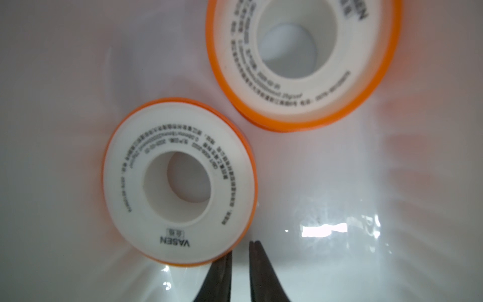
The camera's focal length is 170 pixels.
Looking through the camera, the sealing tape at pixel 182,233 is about 7.6 cm away.
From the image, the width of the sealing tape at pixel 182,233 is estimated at 6.5 cm.
